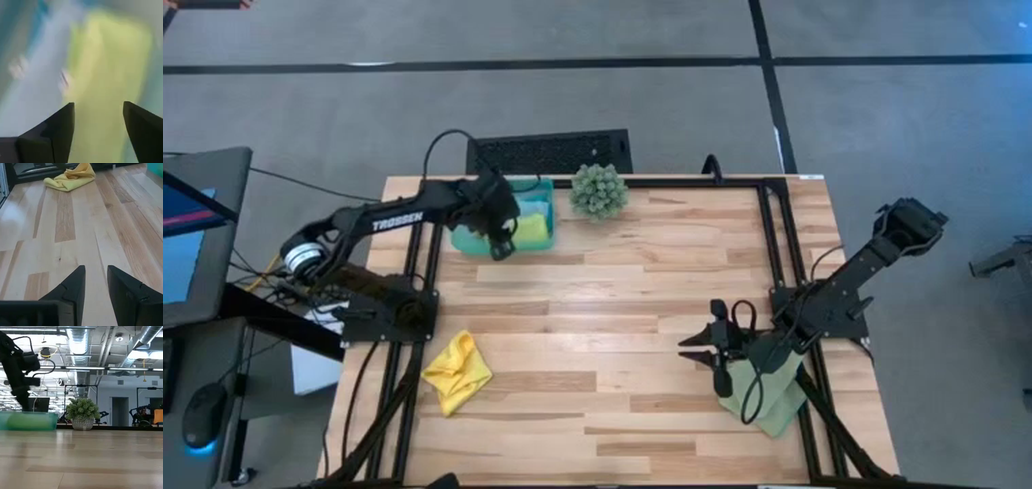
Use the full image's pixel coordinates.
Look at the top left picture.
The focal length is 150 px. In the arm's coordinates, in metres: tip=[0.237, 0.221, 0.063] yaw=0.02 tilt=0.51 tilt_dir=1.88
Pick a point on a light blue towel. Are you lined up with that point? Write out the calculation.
Light blue towel: pixel (40, 94)
Spot straight below the gripper: (102, 106)
Gap right in the picture: about -0.079 m
Gap up in the picture: about 0.016 m
Picture right, in the arm's axes = (cos(yaw), sin(yaw)) = (cos(0.02), sin(0.02)) = (1.000, 0.020)
Picture up, in the arm's axes = (-sin(yaw), cos(yaw)) = (-0.020, 1.000)
Move = gap right * picture right + gap up * picture up = -0.079 * (1.000, 0.020) + 0.016 * (-0.020, 1.000) = (-0.079, 0.014) m
Goal = tip + move = (0.237, 0.221) + (-0.079, 0.014) = (0.158, 0.235) m
Distance to move = sqrt((-0.079)^2 + 0.014^2) = 0.080 m
Lined up (within 0.02 m)? 0.080 >= 0.02, so no
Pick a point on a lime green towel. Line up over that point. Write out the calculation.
Lime green towel: pixel (112, 63)
Spot straight below the gripper: (102, 106)
Gap right in the picture: about 0.014 m
Gap up in the picture: about 0.052 m
Picture right, in the arm's axes = (cos(yaw), sin(yaw)) = (cos(0.02), sin(0.02)) = (1.000, 0.020)
Picture up, in the arm's axes = (-sin(yaw), cos(yaw)) = (-0.020, 1.000)
Move = gap right * picture right + gap up * picture up = 0.014 * (1.000, 0.020) + 0.052 * (-0.020, 1.000) = (0.013, 0.052) m
Goal = tip + move = (0.237, 0.221) + (0.013, 0.052) = (0.250, 0.273) m
Distance to move = sqrt(0.013^2 + 0.052^2) = 0.054 m
Lined up before moving (within 0.02 m)? 0.054 >= 0.02, so no
